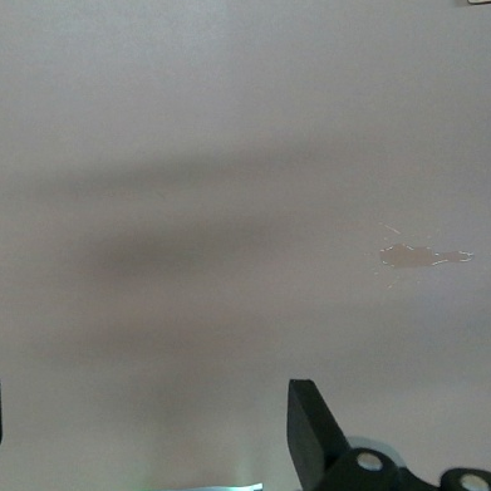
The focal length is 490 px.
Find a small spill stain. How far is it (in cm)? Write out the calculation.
Pixel: (401, 256)
Opposite edges: (381, 257), (467, 252)
Span in pixels = √((467 − 381)² + (257 − 252)²) = 86 px
Actual span ≈ 10.5 cm
Depth = focal length × actual span / span in pixels = 490 × 10.5 / 86 = 59.8 cm
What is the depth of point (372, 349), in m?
0.616
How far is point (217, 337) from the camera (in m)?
0.608
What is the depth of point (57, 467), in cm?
66.4
